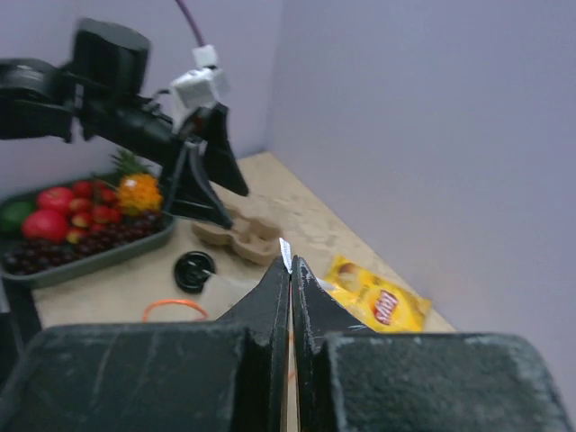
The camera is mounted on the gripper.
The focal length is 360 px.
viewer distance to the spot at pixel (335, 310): 89 mm.
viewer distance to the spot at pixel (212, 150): 454 mm.
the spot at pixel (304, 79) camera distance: 909 mm.
